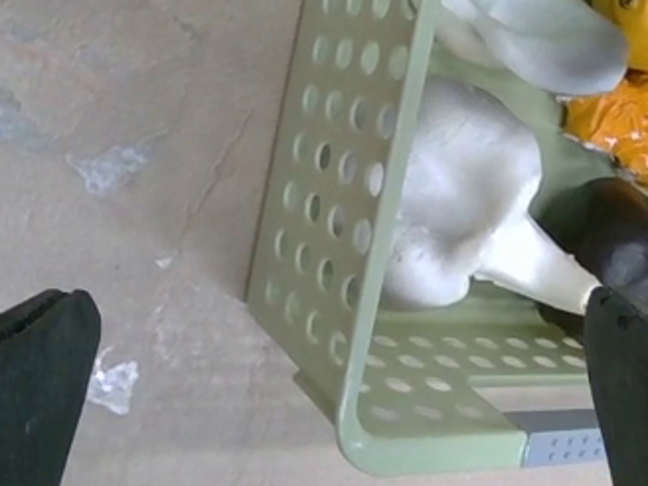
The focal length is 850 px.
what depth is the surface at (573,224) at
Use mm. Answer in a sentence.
The camera depth at the surface at (573,224) is 300mm.
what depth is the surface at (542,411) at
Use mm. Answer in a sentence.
The camera depth at the surface at (542,411) is 260mm.
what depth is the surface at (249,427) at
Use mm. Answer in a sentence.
The camera depth at the surface at (249,427) is 301mm.
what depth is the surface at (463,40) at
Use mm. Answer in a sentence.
The camera depth at the surface at (463,40) is 268mm.
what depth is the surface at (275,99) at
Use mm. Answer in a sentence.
The camera depth at the surface at (275,99) is 271mm.
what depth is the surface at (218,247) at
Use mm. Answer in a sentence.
The camera depth at the surface at (218,247) is 277mm.
